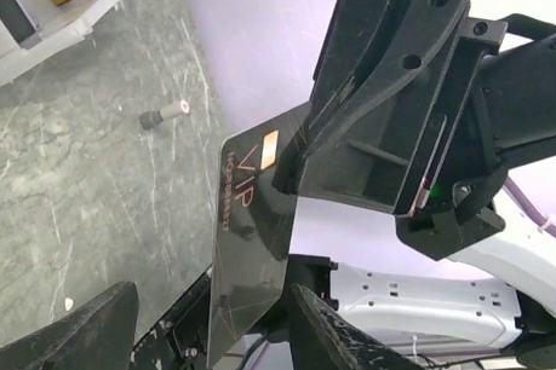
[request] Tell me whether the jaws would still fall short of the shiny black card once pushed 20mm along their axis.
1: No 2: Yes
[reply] 2
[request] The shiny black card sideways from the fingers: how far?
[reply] Right 8mm.
